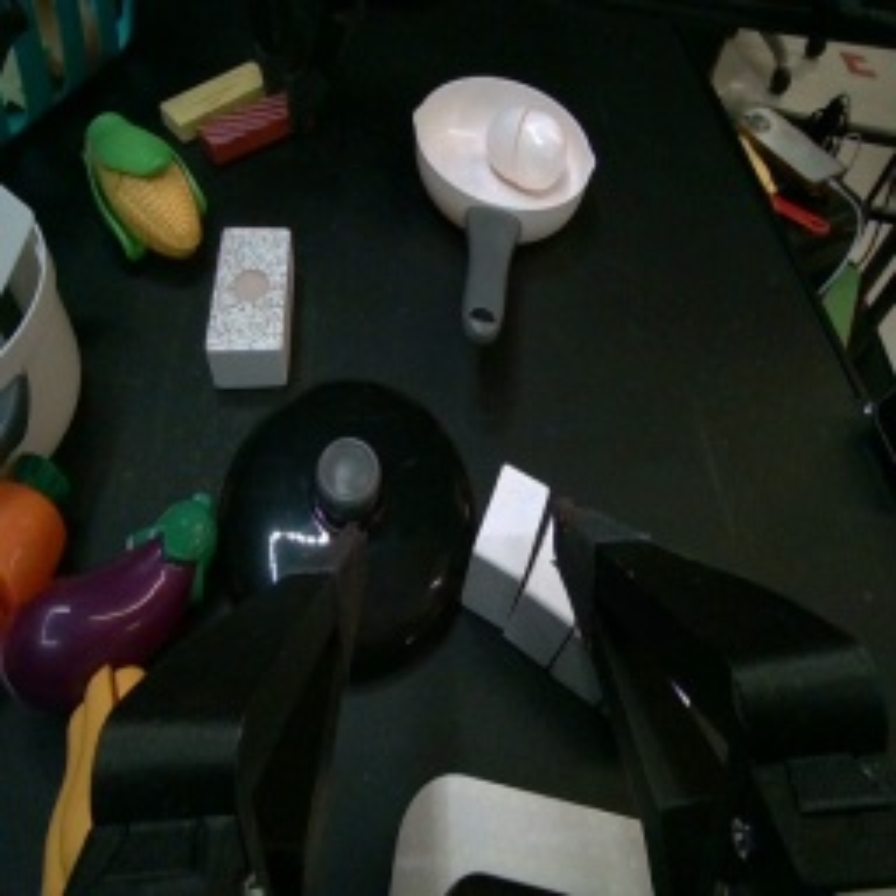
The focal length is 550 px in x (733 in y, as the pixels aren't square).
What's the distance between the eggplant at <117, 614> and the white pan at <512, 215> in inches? Around 10.0in.
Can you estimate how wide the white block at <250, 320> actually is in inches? Around 1.5in.
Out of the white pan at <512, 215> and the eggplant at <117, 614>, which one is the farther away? The white pan.
